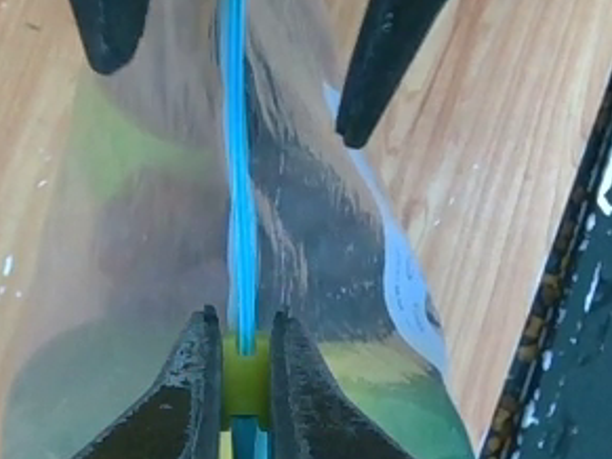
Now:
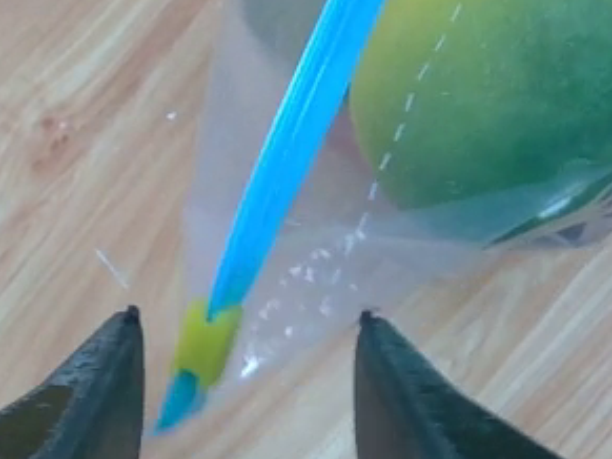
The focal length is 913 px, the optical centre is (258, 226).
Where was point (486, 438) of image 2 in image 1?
on the gripper
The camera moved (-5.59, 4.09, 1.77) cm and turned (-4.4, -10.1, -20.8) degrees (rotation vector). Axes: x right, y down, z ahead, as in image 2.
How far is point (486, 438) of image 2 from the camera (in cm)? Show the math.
Match in image 1: it moves with the camera, so can't triangulate
Depth by eye ≈ 9.7 cm
